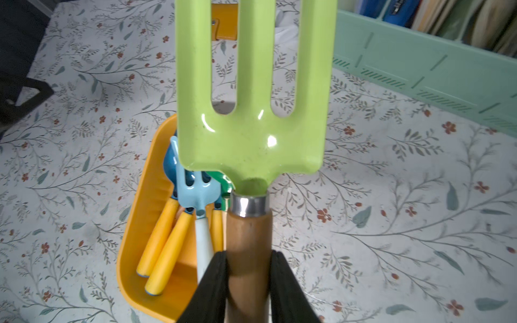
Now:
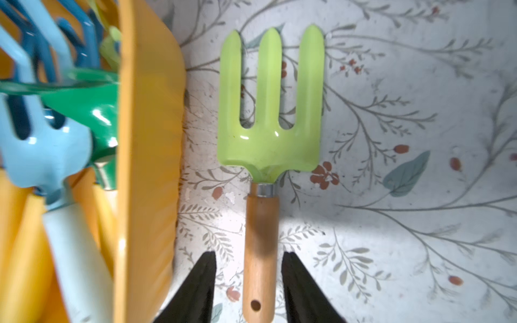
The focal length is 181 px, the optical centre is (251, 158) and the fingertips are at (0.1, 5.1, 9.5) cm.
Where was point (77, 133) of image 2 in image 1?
[214, 185]
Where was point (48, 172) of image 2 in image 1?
[196, 201]
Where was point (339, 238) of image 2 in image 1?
[334, 250]
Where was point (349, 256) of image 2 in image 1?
[340, 261]
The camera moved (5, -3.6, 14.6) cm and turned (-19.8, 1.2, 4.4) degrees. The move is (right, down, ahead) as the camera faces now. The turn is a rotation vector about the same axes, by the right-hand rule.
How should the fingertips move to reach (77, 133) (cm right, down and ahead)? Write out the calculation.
In image 1: (214, 185)
Lens distortion: small
Without the rotation = (214, 185) rotated by (19.8, -1.2, -4.4) degrees = (210, 125)
Parallax in x = 210 - 77 = 133 px
Pixels from centre = 210 - 251 = -41 px
Depth = (focal length * move right - pixels from centre * move ahead) / parallax = (181 * 5 - (-41) * 14.6) / 133 = (905 - (-598.6)) / 133 = 1503.6 / 133 = 11.3 cm
Right of the camera ~ -10.8 cm
Down from the camera ~ -1.4 cm
Offset = (right, down, depth) - fingertips = (-10.8, -1.4, 11.3) - (0.1, 5.1, 9.5) = (-10.9, -6.5, 1.8) cm
If I closed now, would that point be between the fingertips? no
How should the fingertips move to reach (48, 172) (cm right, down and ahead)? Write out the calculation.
In image 1: (196, 201)
Lens distortion: small
Without the rotation = (196, 201) rotated by (19.8, -1.2, -4.4) degrees = (194, 142)
Parallax in x = 194 - 48 = 146 px
Pixels from centre = 194 - 251 = -57 px
Depth = (focal length * move right - pixels from centre * move ahead) / parallax = (181 * 5 - (-57) * 14.6) / 146 = (905 - (-832.2)) / 146 = 1737.2 / 146 = 11.9 cm
Right of the camera = (x - centre x) * depth / focal length = (48 - 251) * 11.9 / 181 = -13.3 cm
Down from the camera = (y - centre y) * depth / focal length = (172 - 158) * 11.9 / 181 = 0.9 cm
Offset = (right, down, depth) - fingertips = (-13.3, 0.9, 11.9) - (0.1, 5.1, 9.5) = (-13.4, -4.2, 2.4) cm
If I closed now, would that point be between the fingertips? no
